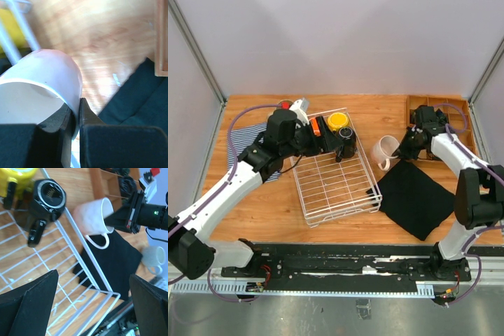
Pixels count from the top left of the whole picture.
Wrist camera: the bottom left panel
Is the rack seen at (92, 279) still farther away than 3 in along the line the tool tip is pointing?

Yes.

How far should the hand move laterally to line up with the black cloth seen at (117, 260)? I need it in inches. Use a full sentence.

In the left-right direction, the black cloth seen at (117, 260) is displaced from the claw by 3.2 in to the right.

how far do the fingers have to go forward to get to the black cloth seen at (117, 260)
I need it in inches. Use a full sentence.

The forward distance from the fingertips along the tool axis to the black cloth seen at (117, 260) is 9.7 in.

